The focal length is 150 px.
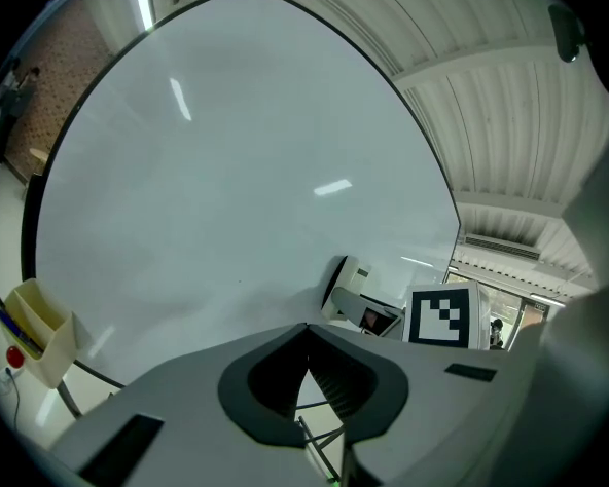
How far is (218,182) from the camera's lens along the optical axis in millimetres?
181

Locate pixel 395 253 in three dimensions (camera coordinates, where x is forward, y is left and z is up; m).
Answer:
(0.362, -0.232, -0.025)

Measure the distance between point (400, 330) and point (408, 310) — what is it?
23mm

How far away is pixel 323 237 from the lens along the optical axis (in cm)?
26.2

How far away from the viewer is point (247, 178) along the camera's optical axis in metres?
0.195

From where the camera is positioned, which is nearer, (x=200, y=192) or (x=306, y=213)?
(x=200, y=192)

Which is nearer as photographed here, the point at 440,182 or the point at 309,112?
the point at 309,112

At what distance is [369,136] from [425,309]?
323 mm

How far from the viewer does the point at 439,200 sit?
45.0 centimetres

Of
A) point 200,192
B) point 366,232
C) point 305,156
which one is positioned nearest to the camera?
point 200,192

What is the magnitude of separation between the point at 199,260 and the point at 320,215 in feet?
0.630

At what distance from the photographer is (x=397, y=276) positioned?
388 millimetres

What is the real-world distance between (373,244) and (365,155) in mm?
184

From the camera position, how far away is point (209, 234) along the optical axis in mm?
189

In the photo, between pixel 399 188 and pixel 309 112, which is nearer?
pixel 309 112

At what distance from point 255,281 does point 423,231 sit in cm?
49.3

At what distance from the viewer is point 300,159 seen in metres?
0.221

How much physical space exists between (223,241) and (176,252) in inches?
2.60

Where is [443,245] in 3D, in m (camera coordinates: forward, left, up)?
(0.526, -0.591, -0.008)

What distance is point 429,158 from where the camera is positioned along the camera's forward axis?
384mm

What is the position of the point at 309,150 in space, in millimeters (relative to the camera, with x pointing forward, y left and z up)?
(223, -6, 146)

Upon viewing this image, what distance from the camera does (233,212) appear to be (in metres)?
0.196

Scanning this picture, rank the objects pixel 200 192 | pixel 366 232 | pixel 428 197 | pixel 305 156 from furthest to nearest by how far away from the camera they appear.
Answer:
pixel 428 197, pixel 366 232, pixel 305 156, pixel 200 192
